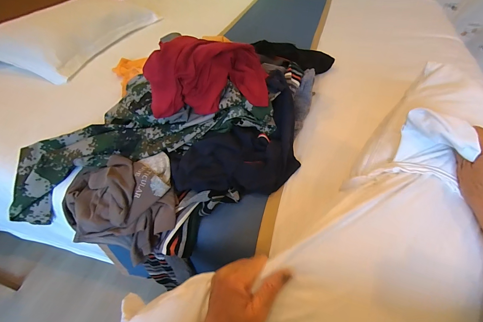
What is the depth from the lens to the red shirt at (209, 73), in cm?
58.6
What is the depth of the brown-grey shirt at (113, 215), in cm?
58.3
